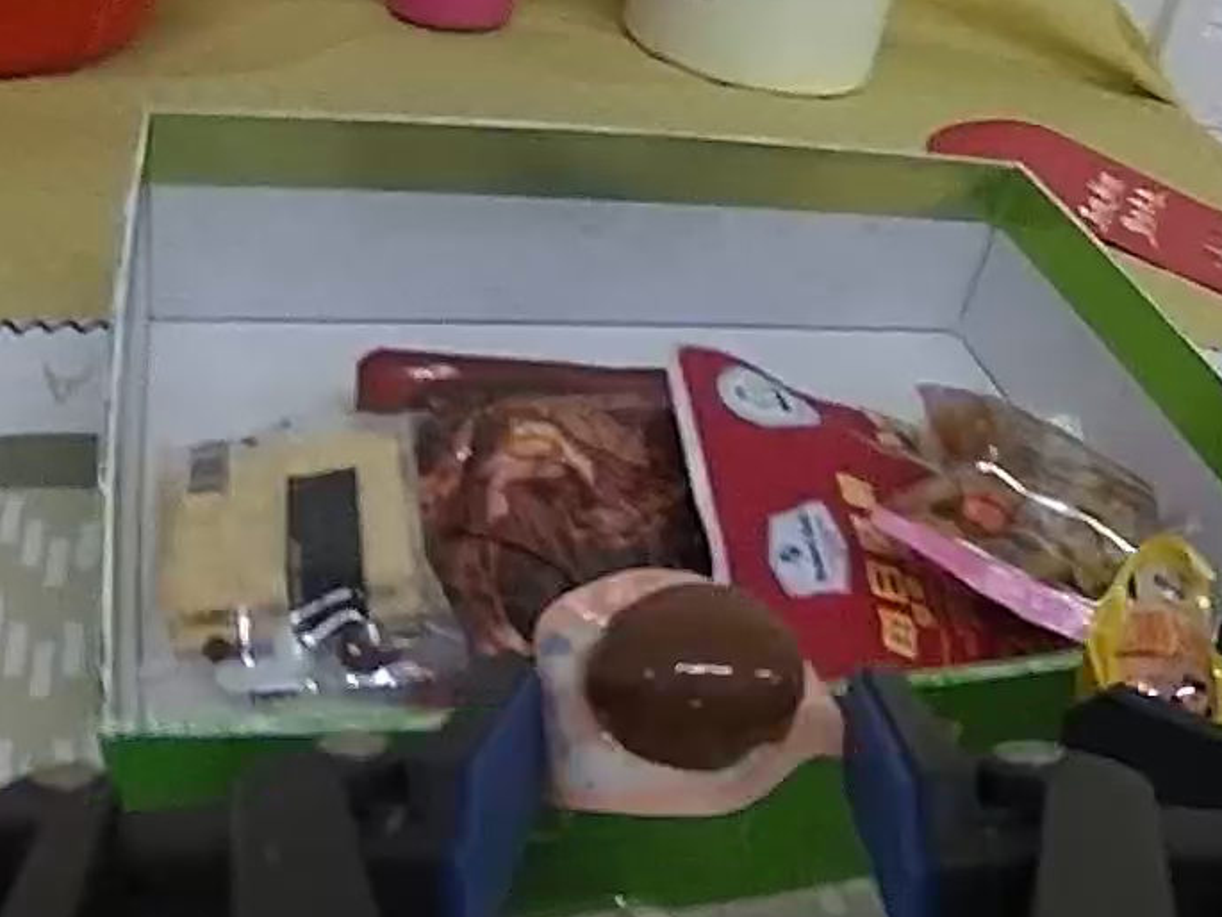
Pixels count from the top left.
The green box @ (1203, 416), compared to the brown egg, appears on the right side in the image.
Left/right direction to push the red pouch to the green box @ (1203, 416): right.
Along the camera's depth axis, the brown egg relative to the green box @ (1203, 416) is closer.
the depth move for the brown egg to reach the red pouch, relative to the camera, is farther
